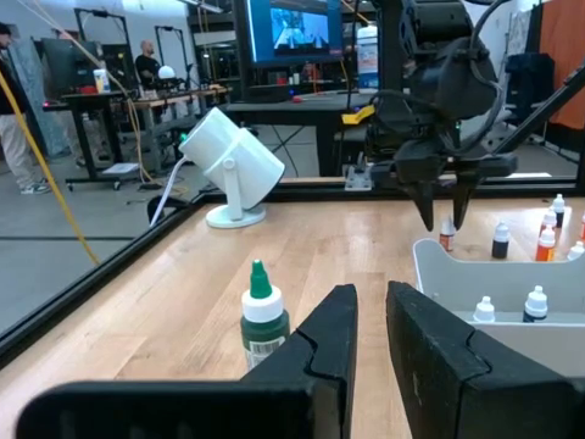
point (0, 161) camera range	414.8 cm.
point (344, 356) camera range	6.5 cm.
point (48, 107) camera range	317.9 cm.
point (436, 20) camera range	36.3 cm.
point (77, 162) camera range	376.7 cm.
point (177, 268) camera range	49.2 cm.
